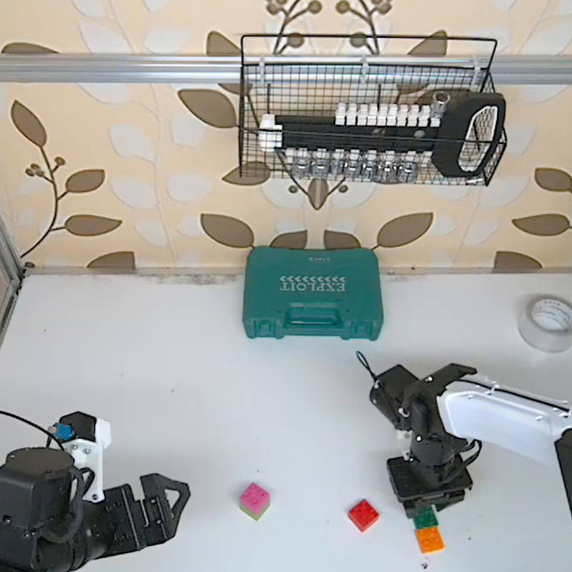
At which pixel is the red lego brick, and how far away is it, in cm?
(363, 514), 90.4 cm
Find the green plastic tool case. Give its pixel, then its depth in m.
(289, 293), 1.141 m
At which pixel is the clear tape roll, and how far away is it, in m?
(547, 322), 1.143 m
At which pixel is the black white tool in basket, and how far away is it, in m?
(461, 133), 0.849 m
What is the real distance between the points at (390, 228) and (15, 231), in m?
0.707
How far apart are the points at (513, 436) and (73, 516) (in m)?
0.415
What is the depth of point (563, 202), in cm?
113.7
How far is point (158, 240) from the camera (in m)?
1.204
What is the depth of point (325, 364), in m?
0.926
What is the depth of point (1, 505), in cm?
51.4
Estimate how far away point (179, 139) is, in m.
1.040
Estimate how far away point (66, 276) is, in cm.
122.9
